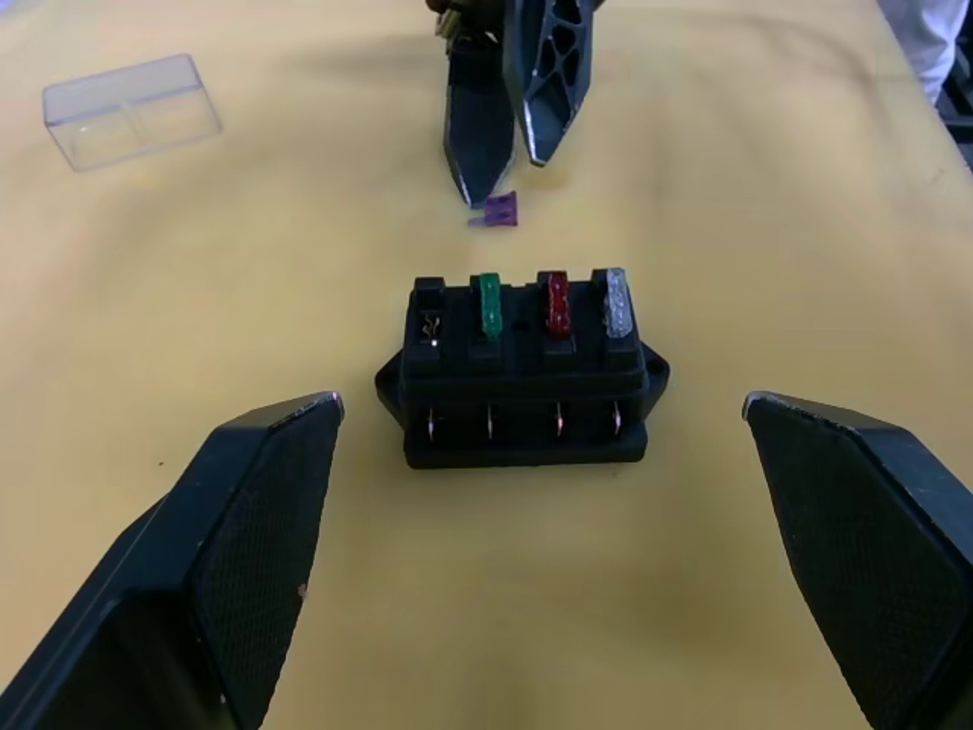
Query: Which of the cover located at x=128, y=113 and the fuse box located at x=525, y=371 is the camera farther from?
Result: the cover
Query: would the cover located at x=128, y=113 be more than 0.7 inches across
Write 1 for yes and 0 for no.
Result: 1
